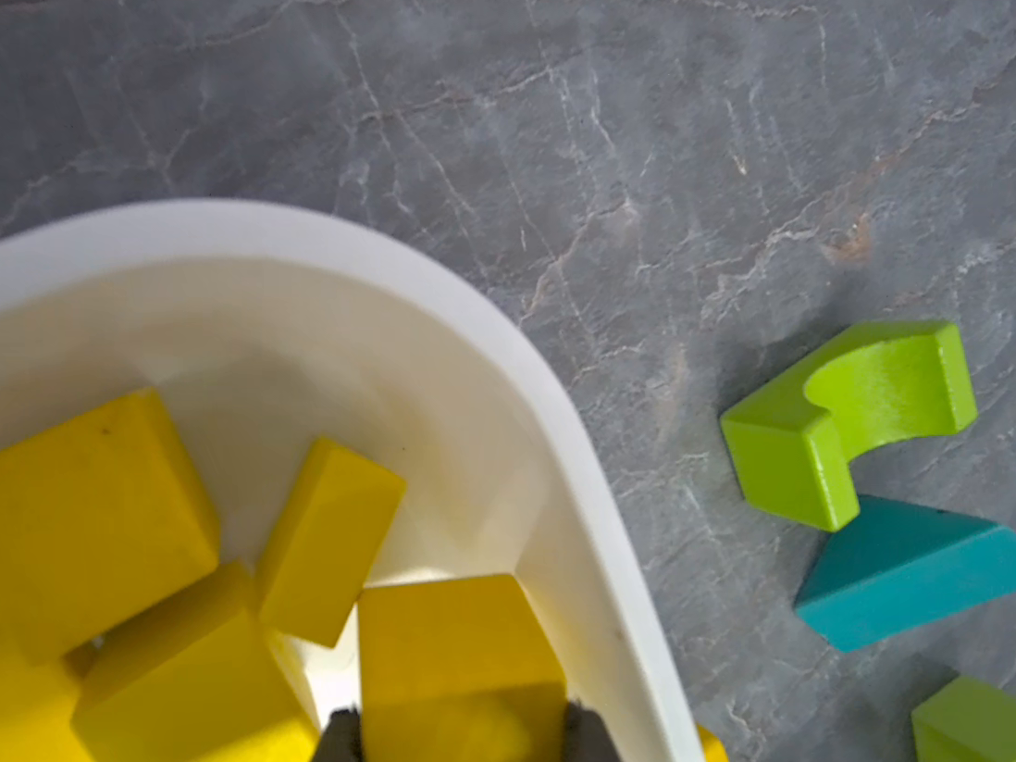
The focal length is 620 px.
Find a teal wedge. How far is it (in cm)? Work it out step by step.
Location: (917, 569)
Endpoints: (889, 500), (933, 621)
Apparent span = √((933 - 889)² + (621 - 500)²) = 129 px
True span ≈ 3.5 cm
Distance from the camera = focal length × true span / apparent span = 620 × 3.5 / 129 = 16.8 cm
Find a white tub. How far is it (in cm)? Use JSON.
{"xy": [514, 354], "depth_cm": 8.4}
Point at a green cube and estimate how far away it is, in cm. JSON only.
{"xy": [995, 757], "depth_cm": 19.1}
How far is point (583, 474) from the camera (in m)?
0.09
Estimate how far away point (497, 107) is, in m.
0.15
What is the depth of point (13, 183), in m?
0.11
